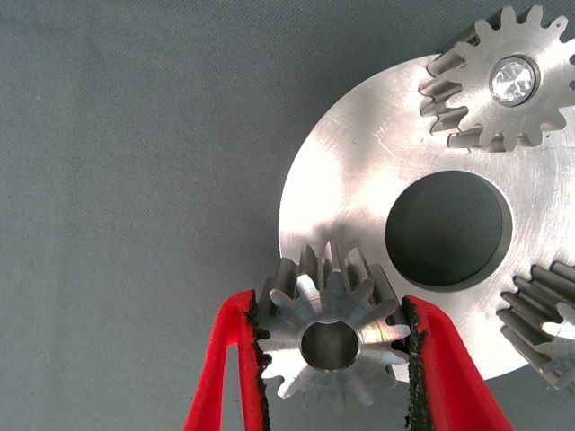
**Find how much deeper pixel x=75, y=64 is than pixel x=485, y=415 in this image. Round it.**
8 centimeters

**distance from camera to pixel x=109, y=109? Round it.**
14 centimeters

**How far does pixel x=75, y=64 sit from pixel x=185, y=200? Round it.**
7 centimeters

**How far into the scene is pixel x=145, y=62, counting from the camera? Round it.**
14 centimeters

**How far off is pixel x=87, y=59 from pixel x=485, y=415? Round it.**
17 centimeters

